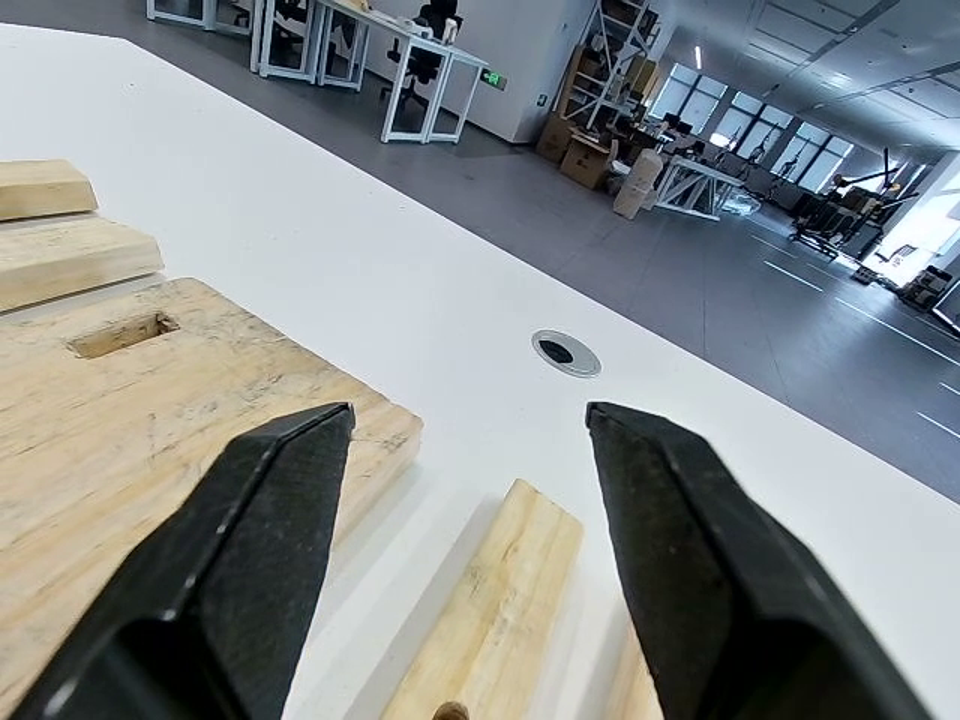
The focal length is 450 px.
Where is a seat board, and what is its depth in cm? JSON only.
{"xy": [150, 405], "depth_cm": 15.8}
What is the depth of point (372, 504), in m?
0.182
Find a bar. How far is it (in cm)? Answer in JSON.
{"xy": [494, 602], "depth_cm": 15.1}
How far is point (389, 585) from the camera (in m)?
0.168
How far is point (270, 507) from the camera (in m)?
0.067
